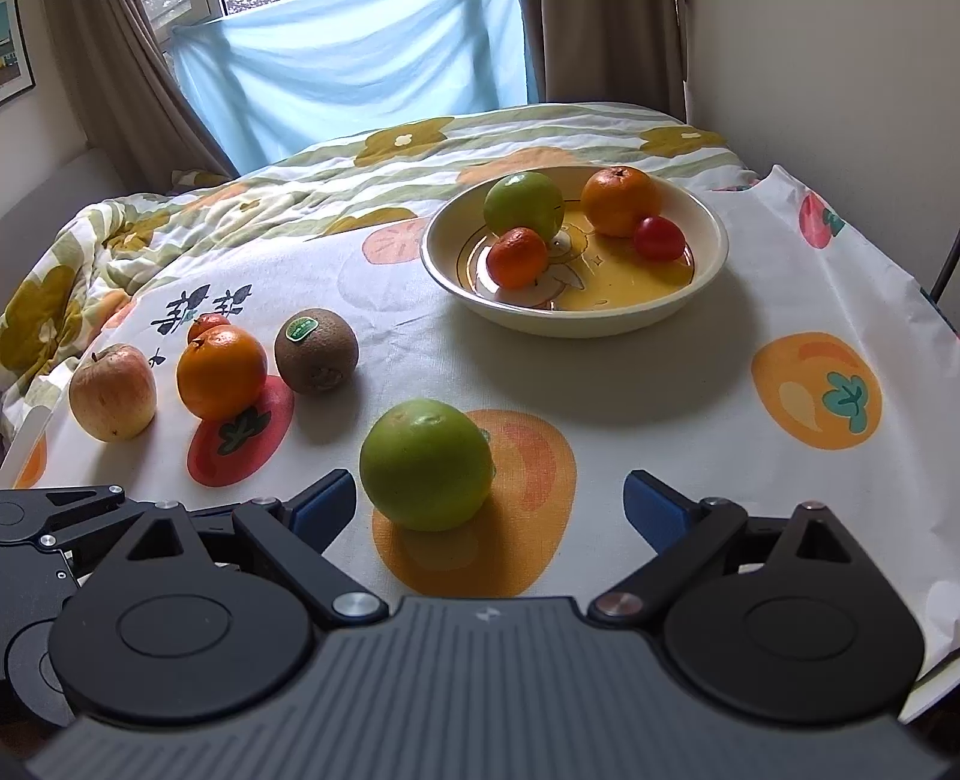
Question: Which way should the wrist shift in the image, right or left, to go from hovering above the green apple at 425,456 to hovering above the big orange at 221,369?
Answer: left

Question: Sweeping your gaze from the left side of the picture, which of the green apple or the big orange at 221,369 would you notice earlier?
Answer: the big orange

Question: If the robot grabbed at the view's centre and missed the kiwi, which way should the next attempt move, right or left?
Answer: left

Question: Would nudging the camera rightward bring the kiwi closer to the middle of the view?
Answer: no

